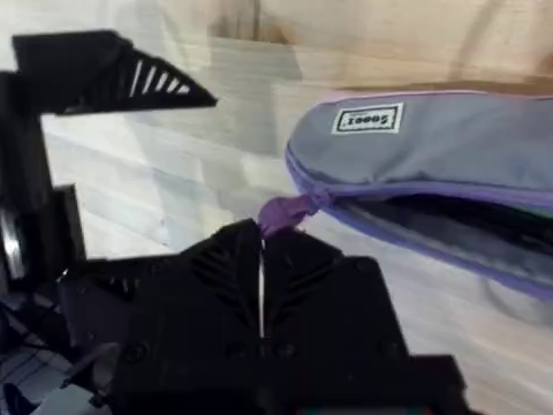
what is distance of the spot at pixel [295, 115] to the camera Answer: Depth: 13.1in.
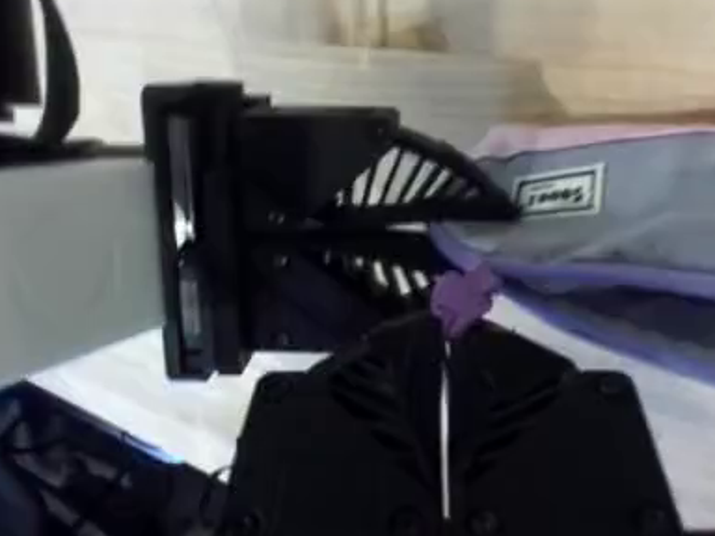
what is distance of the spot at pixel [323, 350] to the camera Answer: Depth: 10.0in.
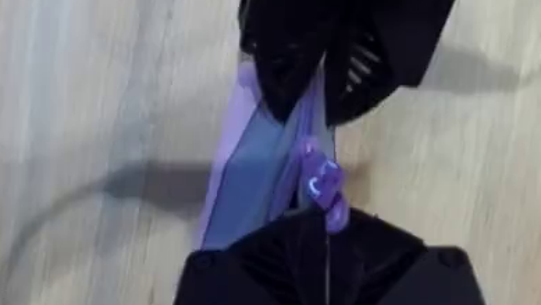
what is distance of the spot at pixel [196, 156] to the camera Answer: Depth: 13.2in.
